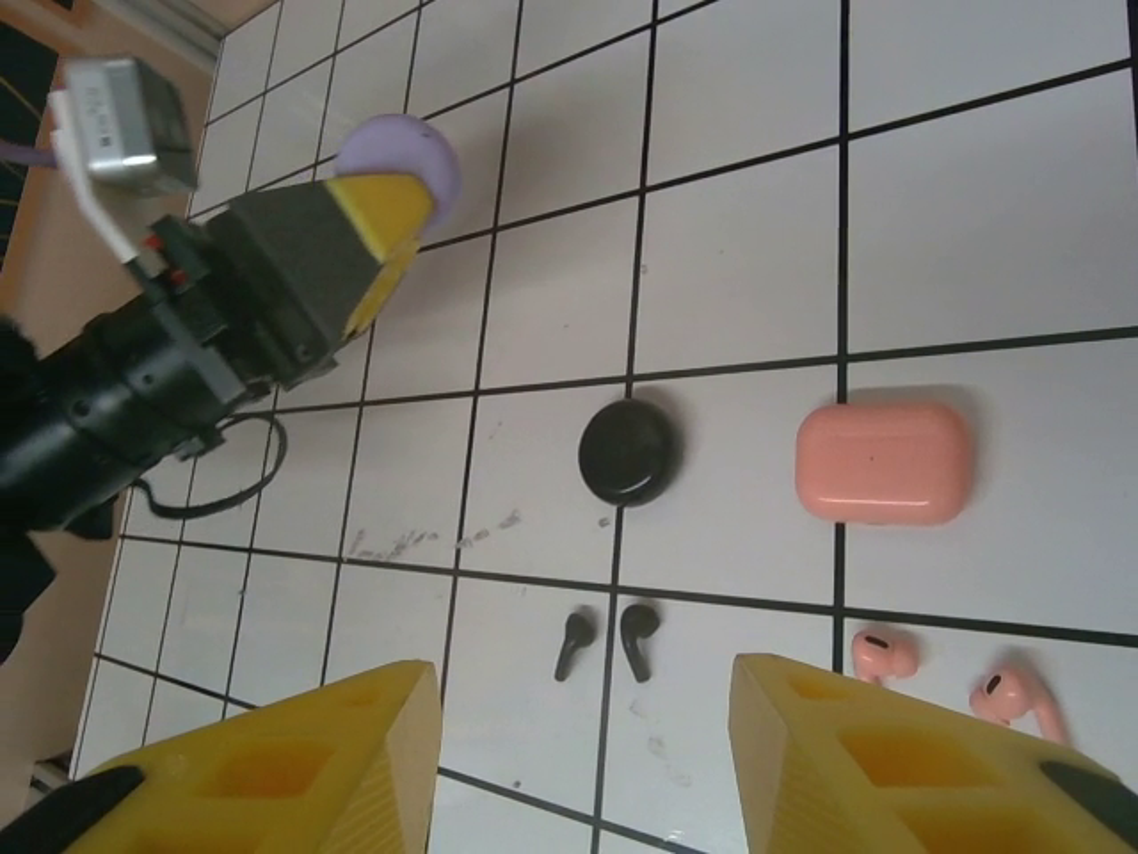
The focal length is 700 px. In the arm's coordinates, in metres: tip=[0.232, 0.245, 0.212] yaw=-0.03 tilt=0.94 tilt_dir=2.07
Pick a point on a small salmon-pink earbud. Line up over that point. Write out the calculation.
Small salmon-pink earbud: at (882, 653)
Spot straight below the gripper: (901, 664)
Error right in the image ≈ -0.004 m
Error up in the image ≈ 0.004 m
Image right, in the arm's axes = (cos(yaw), sin(yaw)) = (cos(-0.03), sin(-0.03)) = (1.000, -0.030)
Image up, in the arm's axes = (-sin(yaw), cos(yaw)) = (0.030, 1.000)
Move = error right × image right + error up × image up = -0.004 × (1.000, -0.030) + 0.004 × (0.030, 1.000) = (-0.004, 0.004) m
Target = tip + move = (0.232, 0.245) + (-0.004, 0.004) = (0.228, 0.249) m
Length of the move = √((-0.004)² + 0.004²) = 0.006 m
Lined up before moving (within 0.02 m)? 0.006 < 0.02, so yes
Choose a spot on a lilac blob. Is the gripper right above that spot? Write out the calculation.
Lilac blob: at (397, 143)
Spot straight below the gripper: (901, 664)
Error right in the image ≈ -0.126 m
Error up in the image ≈ 0.195 m
Image right, in the arm's axes = (cos(yaw), sin(yaw)) = (cos(-0.03), sin(-0.03)) = (1.000, -0.030)
Image up, in the arm's axes = (-sin(yaw), cos(yaw)) = (0.030, 1.000)
Move = error right × image right + error up × image up = -0.126 × (1.000, -0.030) + 0.195 × (0.030, 1.000) = (-0.120, 0.199) m
Target = tip + move = (0.232, 0.245) + (-0.120, 0.199) = (0.112, 0.444) m
Length of the move = √((-0.120)² + 0.199²) = 0.232 m
Lined up (within 0.02 m)? 0.232 ≥ 0.02, so no
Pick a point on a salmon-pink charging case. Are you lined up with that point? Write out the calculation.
Salmon-pink charging case: at (879, 463)
Spot straight below the gripper: (901, 664)
Error right in the image ≈ 0.006 m (measured in the arm's xy plane; from this camera angle, the point appears left of the landing spot)
Error up in the image ≈ 0.069 m
Image right, in the arm's axes = (cos(yaw), sin(yaw)) = (cos(-0.03), sin(-0.03)) = (1.000, -0.030)
Image up, in the arm's axes = (-sin(yaw), cos(yaw)) = (0.030, 1.000)
Move = error right × image right + error up × image up = 0.006 × (1.000, -0.030) + 0.069 × (0.030, 1.000) = (0.008, 0.069) m
Target = tip + move = (0.232, 0.245) + (0.008, 0.069) = (0.240, 0.314) m
Length of the move = √(0.008² + 0.069²) = 0.069 m
Lined up (within 0.02 m)? 0.069 ≥ 0.02, so no
